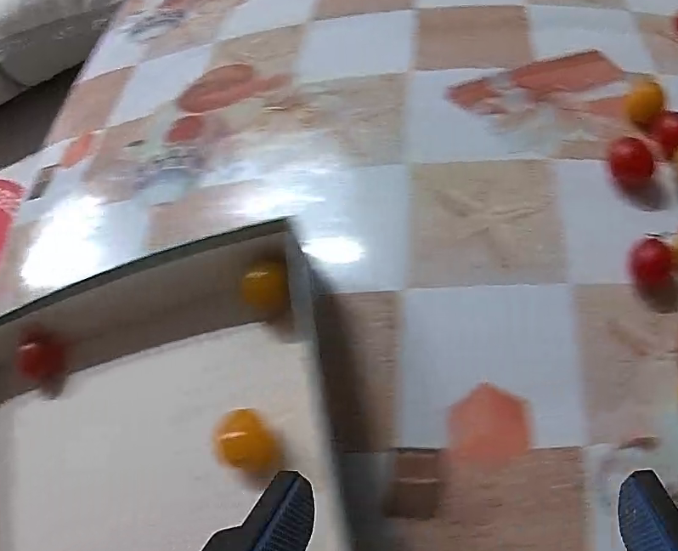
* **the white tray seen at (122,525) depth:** 18.5 cm
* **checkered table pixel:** (505,236)
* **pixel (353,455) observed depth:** 18.0 cm
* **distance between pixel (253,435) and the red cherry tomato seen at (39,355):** 12.6 cm
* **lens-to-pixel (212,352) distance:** 21.2 cm
